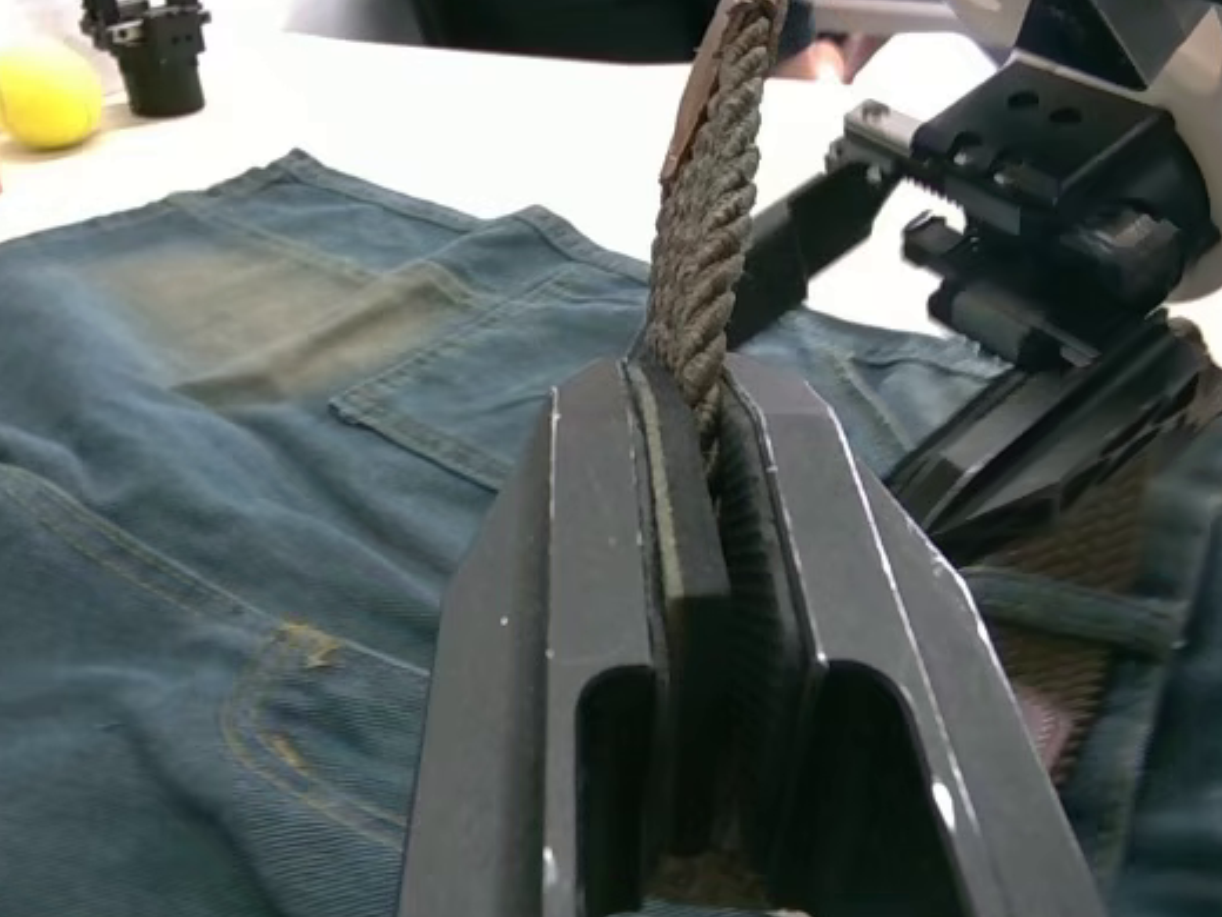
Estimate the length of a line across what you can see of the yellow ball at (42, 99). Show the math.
Actual size ≈ 6.4 cm
Edges: (42, 43), (42, 149)
Size in the image = 149 − 43 = 106 px
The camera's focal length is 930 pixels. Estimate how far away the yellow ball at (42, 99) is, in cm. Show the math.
Distance = focal length × actual size ÷ size in the image = 930 × 6.4 ÷ 106 = 56.2 cm
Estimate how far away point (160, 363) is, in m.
0.345
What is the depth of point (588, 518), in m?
0.065
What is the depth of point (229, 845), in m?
0.181
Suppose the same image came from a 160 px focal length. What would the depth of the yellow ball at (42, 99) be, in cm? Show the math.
Distance = focal length × actual size ÷ size in the image = 160 × 6.4 ÷ 106 = 9.7 cm
